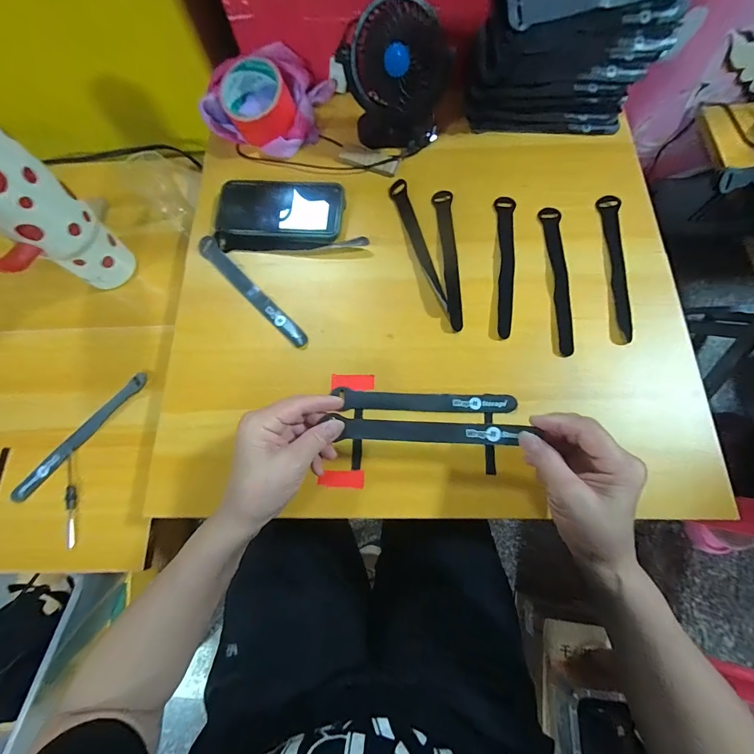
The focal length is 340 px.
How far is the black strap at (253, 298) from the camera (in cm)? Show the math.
Edges: (201, 239), (304, 348)
True span ≈ 18.3 cm
Apparent span = sqrt((304 - 201)^2 + (348 - 239)^2) = 150 px
Distance = focal length * true span / apparent span = 340 * 18.3 / 150 = 41.5 cm
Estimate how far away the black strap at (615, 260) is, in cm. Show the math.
Edges: (607, 195), (621, 344)
True span ≈ 17.7 cm
Apparent span = sqrt((621 - 607)^2 + (344 - 195)^2) = 150 px
Distance = focal length * true span / apparent span = 340 * 17.7 / 150 = 40.1 cm
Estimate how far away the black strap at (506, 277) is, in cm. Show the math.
Edges: (504, 196), (504, 339)
True span ≈ 17.2 cm
Apparent span = 339 - 196 = 143 px
Distance = focal length * true span / apparent span = 340 * 17.2 / 143 = 40.9 cm
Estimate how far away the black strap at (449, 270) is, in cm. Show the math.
Edges: (442, 190), (455, 332)
True span ≈ 17.4 cm
Apparent span = sqrt((455 - 442)^2 + (332 - 190)^2) = 143 px
Distance = focal length * true span / apparent span = 340 * 17.4 / 143 = 41.4 cm
